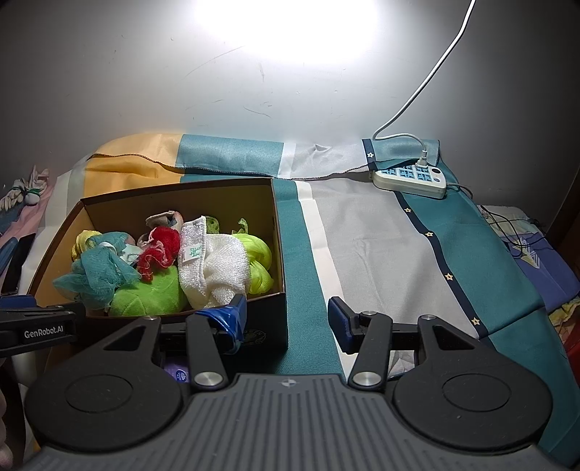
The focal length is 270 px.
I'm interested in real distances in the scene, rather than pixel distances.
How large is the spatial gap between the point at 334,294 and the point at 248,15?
0.551m

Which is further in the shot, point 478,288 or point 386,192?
point 386,192

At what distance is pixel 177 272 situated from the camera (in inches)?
12.10

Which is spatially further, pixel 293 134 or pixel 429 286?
pixel 293 134

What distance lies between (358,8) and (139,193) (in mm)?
567

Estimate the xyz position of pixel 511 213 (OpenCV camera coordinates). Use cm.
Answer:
(77.7, -7.1, 71.1)

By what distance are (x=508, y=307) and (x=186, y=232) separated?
0.493m

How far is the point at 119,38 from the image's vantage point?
0.389 metres

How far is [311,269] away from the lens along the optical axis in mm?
395

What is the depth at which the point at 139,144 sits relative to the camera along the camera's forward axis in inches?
20.72

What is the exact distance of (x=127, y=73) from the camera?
450 millimetres

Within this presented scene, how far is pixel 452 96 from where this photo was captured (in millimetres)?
549

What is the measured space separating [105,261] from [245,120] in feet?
1.468

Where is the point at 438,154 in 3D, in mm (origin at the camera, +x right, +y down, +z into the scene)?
(390, -210, 611)

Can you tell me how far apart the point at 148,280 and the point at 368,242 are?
33.1cm

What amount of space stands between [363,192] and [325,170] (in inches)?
3.91

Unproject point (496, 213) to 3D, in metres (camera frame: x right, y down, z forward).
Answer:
(0.686, -0.070, 0.706)

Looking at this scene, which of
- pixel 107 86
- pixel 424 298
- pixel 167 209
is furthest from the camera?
pixel 107 86

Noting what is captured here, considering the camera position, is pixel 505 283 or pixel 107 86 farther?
pixel 107 86

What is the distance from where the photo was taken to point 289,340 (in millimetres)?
308

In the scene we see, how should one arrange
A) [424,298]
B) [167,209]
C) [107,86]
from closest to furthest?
[424,298]
[167,209]
[107,86]

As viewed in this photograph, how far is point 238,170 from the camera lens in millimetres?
564

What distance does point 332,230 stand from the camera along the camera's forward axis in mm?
451
